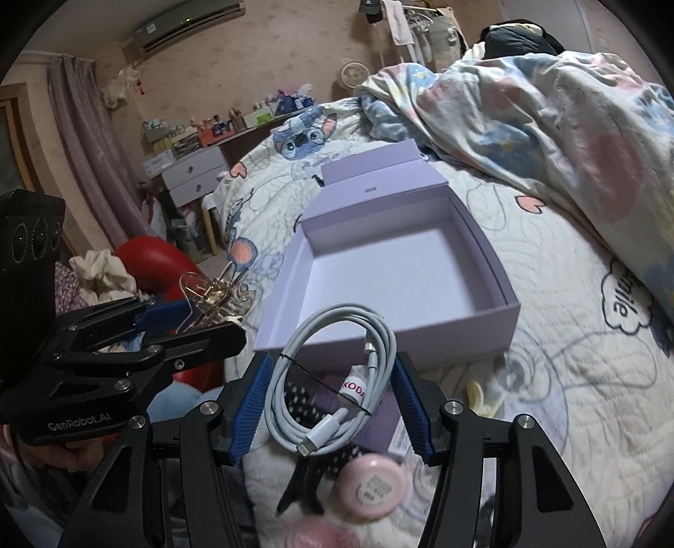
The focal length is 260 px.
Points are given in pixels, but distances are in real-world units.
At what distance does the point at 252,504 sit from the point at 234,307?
0.187 m

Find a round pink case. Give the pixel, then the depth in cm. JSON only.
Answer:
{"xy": [373, 485], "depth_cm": 13.8}

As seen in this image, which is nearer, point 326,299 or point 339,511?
point 339,511

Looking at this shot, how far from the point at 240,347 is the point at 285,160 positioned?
757 millimetres

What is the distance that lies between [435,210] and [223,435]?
0.353 m

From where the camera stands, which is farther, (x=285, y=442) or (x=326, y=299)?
(x=326, y=299)

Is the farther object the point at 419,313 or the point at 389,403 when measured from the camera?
the point at 419,313

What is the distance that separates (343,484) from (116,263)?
0.917m

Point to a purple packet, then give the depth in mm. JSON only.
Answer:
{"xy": [388, 426], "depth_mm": 176}

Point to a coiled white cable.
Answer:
(333, 380)

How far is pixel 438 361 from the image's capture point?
19.7cm

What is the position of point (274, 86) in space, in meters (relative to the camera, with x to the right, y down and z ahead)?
(-0.426, -1.475, 1.441)

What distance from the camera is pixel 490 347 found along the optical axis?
18.0 cm

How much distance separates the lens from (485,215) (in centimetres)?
31.3

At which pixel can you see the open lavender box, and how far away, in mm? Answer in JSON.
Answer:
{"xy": [497, 312], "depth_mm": 153}

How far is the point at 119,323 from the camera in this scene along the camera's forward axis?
0.124 meters

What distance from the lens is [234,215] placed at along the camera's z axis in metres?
0.564

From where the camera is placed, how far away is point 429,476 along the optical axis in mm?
147

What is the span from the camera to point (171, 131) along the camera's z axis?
4.307 feet

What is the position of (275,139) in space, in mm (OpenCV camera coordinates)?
(-178, -465, 703)

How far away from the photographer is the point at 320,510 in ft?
0.472
